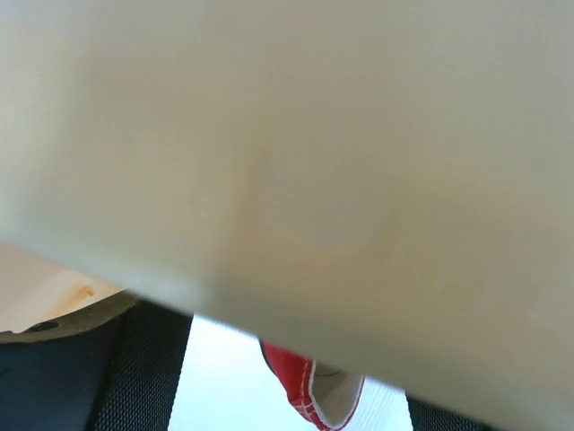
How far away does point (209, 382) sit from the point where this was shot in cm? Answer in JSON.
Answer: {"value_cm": 38.6}
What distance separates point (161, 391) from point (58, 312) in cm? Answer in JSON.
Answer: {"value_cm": 36.6}
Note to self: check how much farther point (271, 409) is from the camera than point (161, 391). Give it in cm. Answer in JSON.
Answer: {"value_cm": 27.8}
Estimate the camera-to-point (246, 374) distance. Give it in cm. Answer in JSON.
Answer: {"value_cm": 38.5}
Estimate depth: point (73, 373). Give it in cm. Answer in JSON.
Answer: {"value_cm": 6.3}
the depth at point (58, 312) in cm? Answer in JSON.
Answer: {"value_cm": 39.1}
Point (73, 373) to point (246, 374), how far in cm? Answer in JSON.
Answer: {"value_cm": 35.3}
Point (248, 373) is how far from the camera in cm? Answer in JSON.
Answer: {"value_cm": 38.5}
